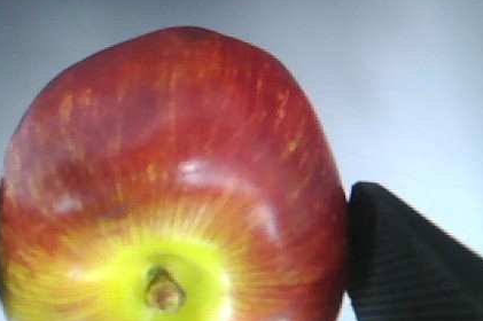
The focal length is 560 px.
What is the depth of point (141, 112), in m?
0.099
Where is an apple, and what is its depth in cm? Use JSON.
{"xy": [171, 224], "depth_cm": 9.6}
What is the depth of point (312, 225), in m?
0.101
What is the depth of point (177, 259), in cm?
9.8
